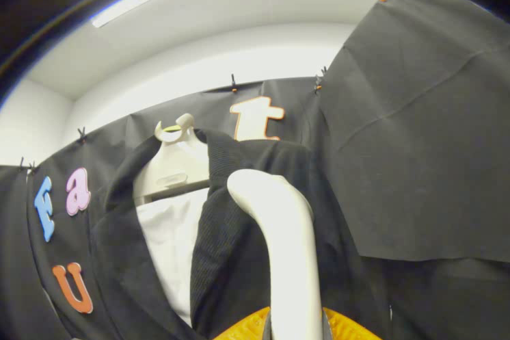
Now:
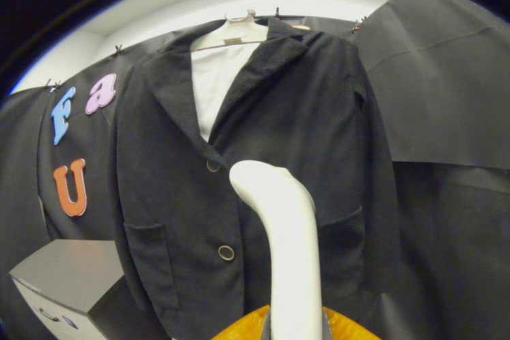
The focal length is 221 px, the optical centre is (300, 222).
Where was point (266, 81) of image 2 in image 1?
[221, 255]
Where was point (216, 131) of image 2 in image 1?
[192, 315]
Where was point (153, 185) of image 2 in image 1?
out of view
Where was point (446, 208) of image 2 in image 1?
[438, 298]
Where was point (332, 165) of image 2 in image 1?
hidden
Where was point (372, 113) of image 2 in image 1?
[345, 254]
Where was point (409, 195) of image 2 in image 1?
[401, 285]
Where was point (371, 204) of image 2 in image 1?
out of view
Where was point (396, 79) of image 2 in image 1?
[366, 158]
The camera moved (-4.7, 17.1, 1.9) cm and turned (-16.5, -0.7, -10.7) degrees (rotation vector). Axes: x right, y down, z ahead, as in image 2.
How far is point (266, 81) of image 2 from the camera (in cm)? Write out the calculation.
Same point in image 1: (221, 255)
Lens distortion: too large to triangulate
Estimated depth ≈ 23.2 cm
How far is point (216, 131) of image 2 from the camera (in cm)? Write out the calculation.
Same point in image 1: (192, 315)
Lens distortion: too large to triangulate
Estimated depth ≈ 24.5 cm
